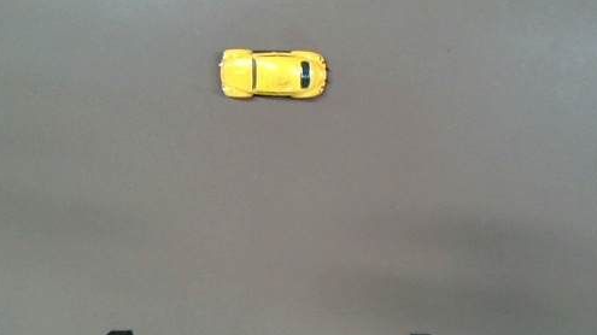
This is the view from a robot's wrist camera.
The span of the car seen at (250, 72) from edge to edge is 4cm.
The real-world length of the car seen at (250, 72) comes to approximately 11cm.
The depth of the car seen at (250, 72) is 46cm.
